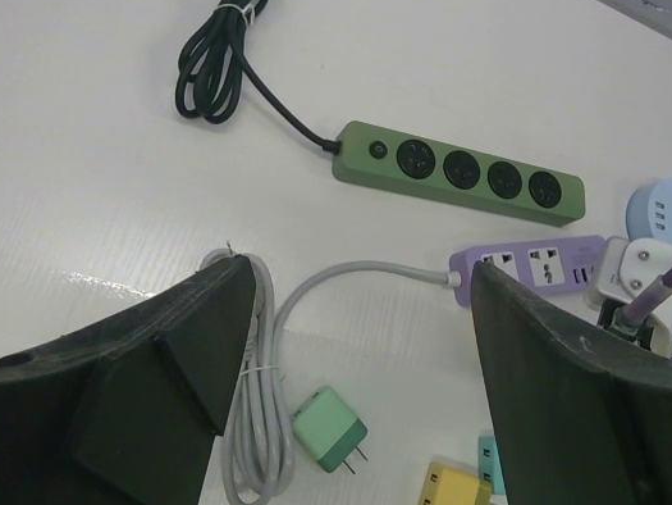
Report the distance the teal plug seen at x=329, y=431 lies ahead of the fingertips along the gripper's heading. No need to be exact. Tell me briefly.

0.02 m.

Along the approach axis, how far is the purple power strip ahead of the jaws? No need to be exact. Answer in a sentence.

The purple power strip is 0.17 m ahead.

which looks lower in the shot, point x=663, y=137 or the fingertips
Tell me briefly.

In the shot, the fingertips appear lower than point x=663, y=137.

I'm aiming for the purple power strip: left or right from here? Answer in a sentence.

Pretty sure it's right.

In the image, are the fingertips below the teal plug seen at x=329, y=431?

No.

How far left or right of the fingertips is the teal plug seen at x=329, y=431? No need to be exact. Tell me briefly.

0.03 m left.

